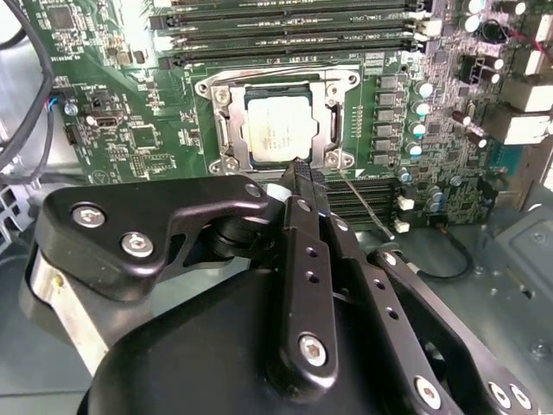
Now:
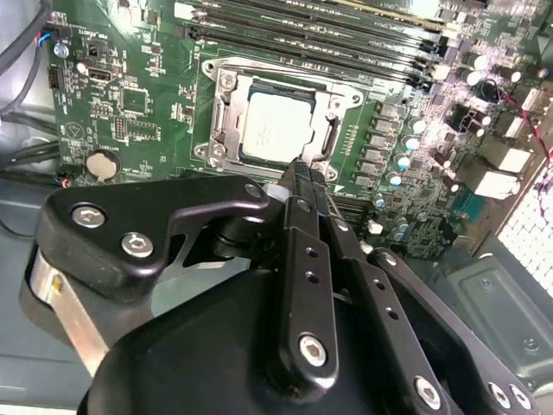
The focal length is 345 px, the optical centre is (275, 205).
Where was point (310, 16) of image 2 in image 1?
[284, 12]
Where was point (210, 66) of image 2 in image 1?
[203, 86]
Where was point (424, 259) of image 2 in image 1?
[470, 224]
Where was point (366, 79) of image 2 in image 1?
[358, 57]
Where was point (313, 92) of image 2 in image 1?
[307, 85]
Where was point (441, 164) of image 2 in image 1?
[461, 122]
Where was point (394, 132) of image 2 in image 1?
[401, 102]
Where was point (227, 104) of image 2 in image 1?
[227, 118]
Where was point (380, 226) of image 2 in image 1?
[411, 201]
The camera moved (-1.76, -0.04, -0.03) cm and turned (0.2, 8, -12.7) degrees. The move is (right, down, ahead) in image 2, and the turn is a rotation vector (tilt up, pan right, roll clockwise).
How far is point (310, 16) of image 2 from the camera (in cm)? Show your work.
Match in image 1: (284, 12)
Lens distortion: small
Without the rotation = (284, 12) rotated by (-0.2, -8, 12.7) degrees = (278, 15)
Parallax in x = 278 - 310 = -32 px
Pixels from centre = 278 - 275 = 3 px
Depth = (focal length * move right - pixels from centre * move ahead) / parallax = (345 * (-1.76) - 3 * (-0.03)) / (-32) = (-607.2 - (-0.09)) / (-32) = -607.11 / (-32) = 19.0 cm
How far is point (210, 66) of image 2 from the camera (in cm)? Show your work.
Match in image 1: (203, 86)
Lens distortion: small
Without the rotation = (203, 86) rotated by (-0.2, -8, 12.7) degrees = (181, 65)
Parallax in x = 181 - 210 = -29 px
Pixels from centre = 181 - 275 = -94 px
Depth = (focal length * move right - pixels from centre * move ahead) / parallax = (345 * (-1.76) - (-94) * (-0.03)) / (-29) = (-607.2 - 2.82) / (-29) = -610.02 / (-29) = 21.0 cm
